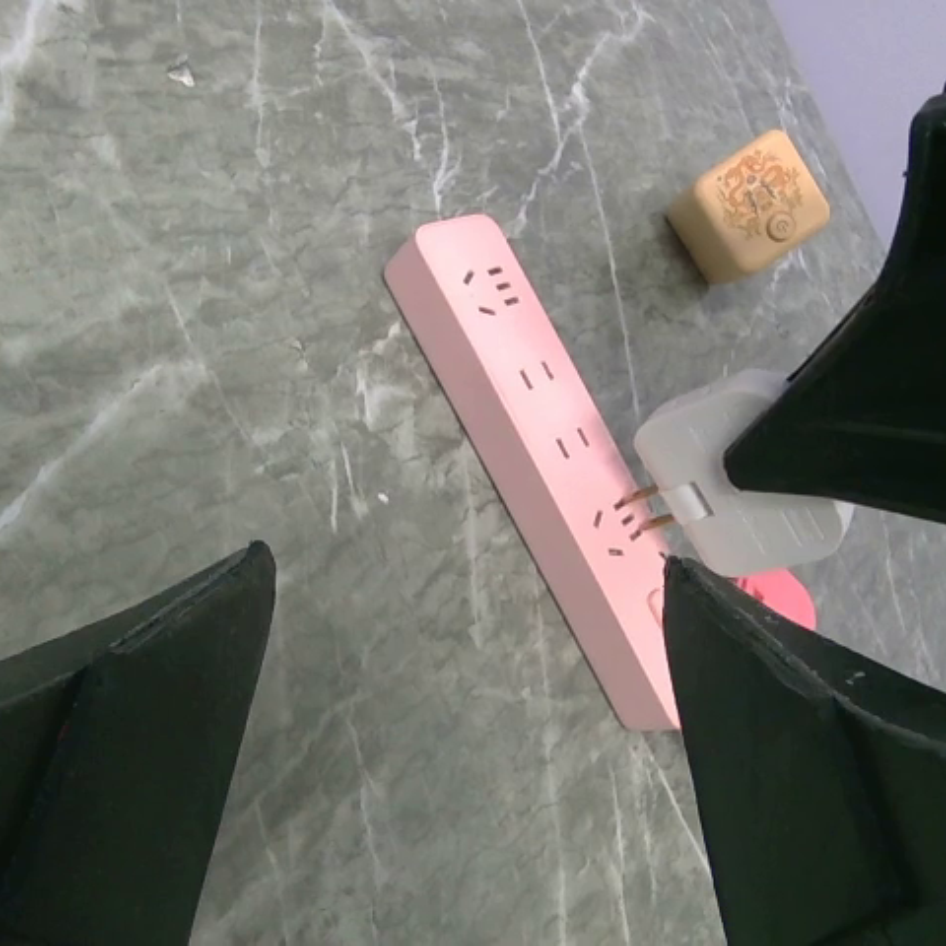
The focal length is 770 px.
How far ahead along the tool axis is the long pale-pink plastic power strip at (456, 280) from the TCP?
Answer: Roughly 14.4 centimeters.
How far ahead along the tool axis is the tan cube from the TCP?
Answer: Roughly 26.8 centimeters.
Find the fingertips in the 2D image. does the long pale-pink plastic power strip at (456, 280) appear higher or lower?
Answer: Higher.
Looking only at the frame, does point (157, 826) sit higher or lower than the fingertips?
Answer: Lower.
